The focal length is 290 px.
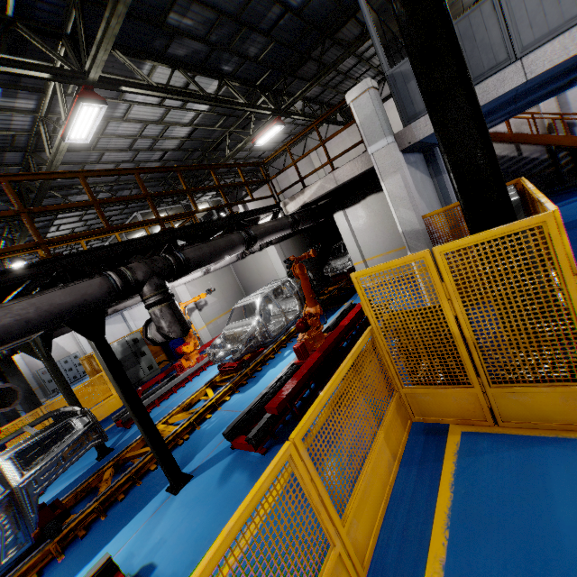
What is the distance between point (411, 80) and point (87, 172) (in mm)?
6587

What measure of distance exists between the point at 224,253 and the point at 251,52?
7.92 metres

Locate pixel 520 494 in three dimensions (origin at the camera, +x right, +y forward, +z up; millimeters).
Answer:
(2112, 2625, -1874)

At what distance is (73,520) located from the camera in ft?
15.8

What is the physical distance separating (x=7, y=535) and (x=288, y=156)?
21767 mm

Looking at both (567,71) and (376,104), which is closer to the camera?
(376,104)

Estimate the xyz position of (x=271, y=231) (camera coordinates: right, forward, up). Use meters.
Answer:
(-0.43, 7.41, 1.47)

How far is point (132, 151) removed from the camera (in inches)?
480

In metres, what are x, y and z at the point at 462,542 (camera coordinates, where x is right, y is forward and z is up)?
(1.50, 2.48, -2.18)

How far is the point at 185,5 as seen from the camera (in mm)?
7012

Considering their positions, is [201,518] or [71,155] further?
[71,155]

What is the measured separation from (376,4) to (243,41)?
4.26m

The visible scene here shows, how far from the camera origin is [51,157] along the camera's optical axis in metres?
8.59

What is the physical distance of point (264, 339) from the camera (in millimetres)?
8648

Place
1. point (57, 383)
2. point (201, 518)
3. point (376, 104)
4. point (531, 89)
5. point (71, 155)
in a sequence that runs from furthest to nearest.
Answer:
1. point (71, 155)
2. point (531, 89)
3. point (57, 383)
4. point (376, 104)
5. point (201, 518)

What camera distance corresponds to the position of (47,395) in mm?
21719

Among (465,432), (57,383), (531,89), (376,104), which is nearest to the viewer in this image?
(465,432)

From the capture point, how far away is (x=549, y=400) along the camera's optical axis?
2.99 metres

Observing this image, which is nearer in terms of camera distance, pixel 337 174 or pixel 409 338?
pixel 409 338

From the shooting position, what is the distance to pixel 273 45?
973 cm

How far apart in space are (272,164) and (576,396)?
2214 cm

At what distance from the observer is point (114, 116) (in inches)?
380

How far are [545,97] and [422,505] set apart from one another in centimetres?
1381
